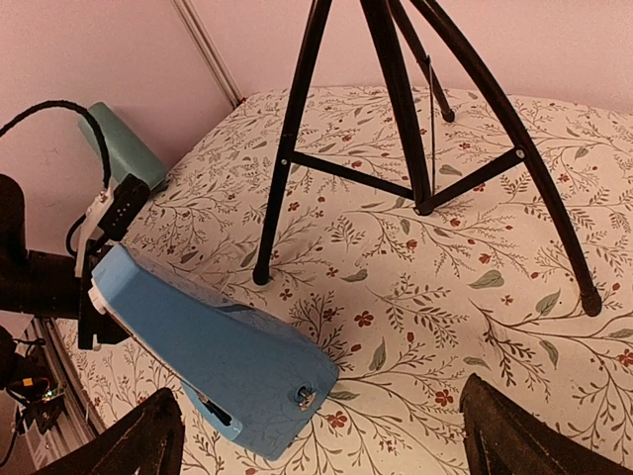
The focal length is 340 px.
the surface at (190, 311)-to-surface at (71, 434) depth gap: 6 inches
the surface at (447, 255)-to-surface at (350, 198) depth gap: 4 inches
the surface at (306, 384)-to-surface at (226, 266) depth gap: 7 inches
